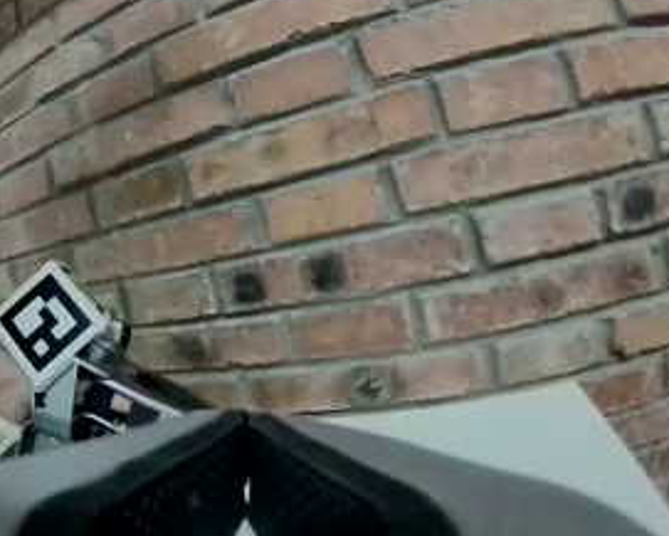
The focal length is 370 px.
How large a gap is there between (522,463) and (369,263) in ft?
0.680

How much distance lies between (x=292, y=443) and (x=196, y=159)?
0.310 meters

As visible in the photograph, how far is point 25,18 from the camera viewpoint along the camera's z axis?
12.02 inches

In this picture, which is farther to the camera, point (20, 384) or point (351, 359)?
point (351, 359)

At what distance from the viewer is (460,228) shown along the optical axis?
12.97 inches

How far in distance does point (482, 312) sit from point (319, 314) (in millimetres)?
149

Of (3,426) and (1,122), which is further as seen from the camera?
(3,426)

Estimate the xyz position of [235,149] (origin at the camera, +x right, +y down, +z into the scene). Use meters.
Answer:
(-0.090, -0.111, 0.328)

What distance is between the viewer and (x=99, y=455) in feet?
0.221

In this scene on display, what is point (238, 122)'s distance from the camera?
32.3 centimetres

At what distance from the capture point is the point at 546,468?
265 mm

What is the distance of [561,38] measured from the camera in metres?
0.282

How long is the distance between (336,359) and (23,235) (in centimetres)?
42.4

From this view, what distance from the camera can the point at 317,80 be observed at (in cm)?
30.9

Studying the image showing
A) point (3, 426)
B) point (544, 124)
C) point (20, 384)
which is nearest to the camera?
point (20, 384)

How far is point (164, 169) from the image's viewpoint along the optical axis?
1.111 ft

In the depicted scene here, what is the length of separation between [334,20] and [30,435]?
16.37 inches

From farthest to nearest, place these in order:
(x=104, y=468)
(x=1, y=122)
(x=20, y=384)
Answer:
1. (x=1, y=122)
2. (x=20, y=384)
3. (x=104, y=468)

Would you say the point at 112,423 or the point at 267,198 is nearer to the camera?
the point at 112,423

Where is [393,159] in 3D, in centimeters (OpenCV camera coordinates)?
(5.3, -9.3, 32.1)

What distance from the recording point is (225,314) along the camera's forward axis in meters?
0.369

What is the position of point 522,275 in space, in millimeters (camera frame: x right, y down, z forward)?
(168, 8, 334)

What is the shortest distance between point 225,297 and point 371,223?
16.1cm
